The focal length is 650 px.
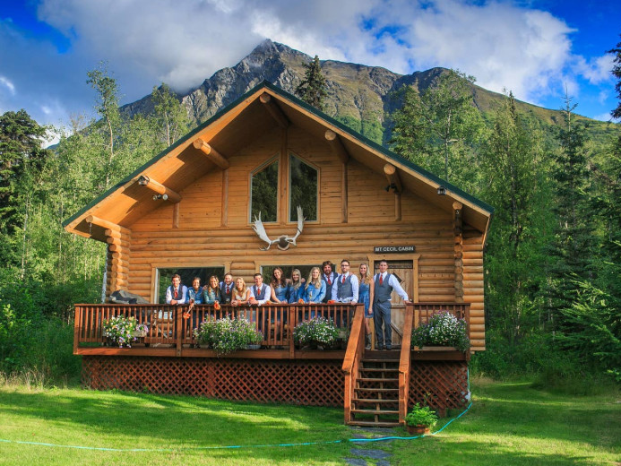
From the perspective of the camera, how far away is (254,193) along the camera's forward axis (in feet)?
52.5

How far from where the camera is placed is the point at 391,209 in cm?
1504

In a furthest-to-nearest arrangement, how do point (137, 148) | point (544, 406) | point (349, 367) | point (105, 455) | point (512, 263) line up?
point (137, 148) > point (512, 263) > point (544, 406) > point (349, 367) > point (105, 455)

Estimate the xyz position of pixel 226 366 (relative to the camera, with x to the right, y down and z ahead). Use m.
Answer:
(-1.70, 2.71, 13.04)

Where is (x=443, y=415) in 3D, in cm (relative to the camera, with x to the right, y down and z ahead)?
(238, 327, 1165)

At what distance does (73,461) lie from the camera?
755cm

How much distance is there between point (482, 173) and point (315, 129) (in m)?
19.3

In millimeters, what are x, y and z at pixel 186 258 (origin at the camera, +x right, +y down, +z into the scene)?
(-3071, 633, 16004)

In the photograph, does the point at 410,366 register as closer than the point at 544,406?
Yes

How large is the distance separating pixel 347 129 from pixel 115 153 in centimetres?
2346

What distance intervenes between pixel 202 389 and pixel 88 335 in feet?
9.72

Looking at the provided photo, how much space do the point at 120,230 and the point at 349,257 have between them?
18.7 ft

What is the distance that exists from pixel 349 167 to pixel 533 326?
1662 centimetres

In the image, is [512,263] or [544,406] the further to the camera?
[512,263]

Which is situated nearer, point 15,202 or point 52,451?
point 52,451

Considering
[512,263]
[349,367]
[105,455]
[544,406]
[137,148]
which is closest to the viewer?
[105,455]

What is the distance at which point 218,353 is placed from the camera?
1258cm

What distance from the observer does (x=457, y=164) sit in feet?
113

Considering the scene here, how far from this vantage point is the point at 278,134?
53.1 feet

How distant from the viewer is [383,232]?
15.0 meters

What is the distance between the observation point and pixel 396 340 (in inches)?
572

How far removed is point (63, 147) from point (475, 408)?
30.3 m

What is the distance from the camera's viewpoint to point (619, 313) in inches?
383
